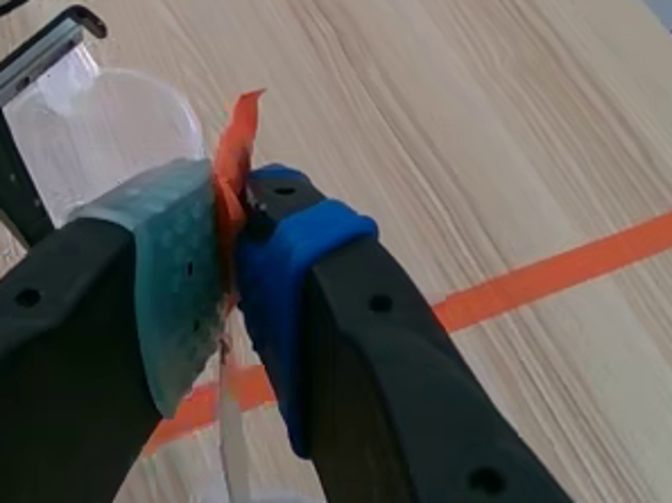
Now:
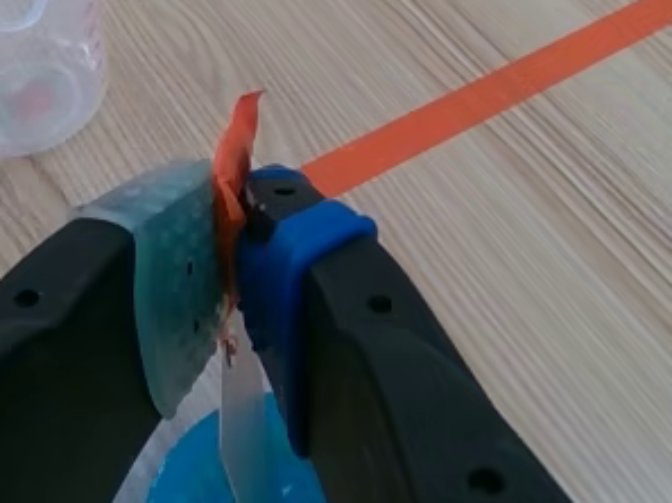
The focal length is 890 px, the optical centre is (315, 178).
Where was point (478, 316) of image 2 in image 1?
hidden
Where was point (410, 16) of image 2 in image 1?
[437, 215]
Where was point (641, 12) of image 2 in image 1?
[626, 241]
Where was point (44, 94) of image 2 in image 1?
hidden
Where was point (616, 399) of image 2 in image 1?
out of view
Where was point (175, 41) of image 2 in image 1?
hidden
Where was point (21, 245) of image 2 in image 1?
hidden
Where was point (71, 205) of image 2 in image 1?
hidden
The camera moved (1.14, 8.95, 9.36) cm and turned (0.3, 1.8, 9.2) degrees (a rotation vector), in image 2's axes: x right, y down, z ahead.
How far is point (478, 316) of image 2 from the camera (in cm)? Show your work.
Match in image 1: hidden, so can't triangulate
Depth by eye ≈ 32.6 cm
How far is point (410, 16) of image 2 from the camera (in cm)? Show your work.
Match in image 1: (437, 215)
Lens distortion: small
With the camera's turn undone = (437, 215) rotated by (-0.3, -1.8, -9.2) degrees = (413, 202)
Parallax in y = 202 − 16 = 186 px
Pixels from centre = 202 − 178 = 24 px
Depth = (focal length × move down − pixels from centre × move ahead) ÷ parallax = (890 × 8.95 − 24 × 9.36) ÷ 186 = (7965.5 − 224.64) ÷ 186 = 7740.86 ÷ 186 = 41.6 cm
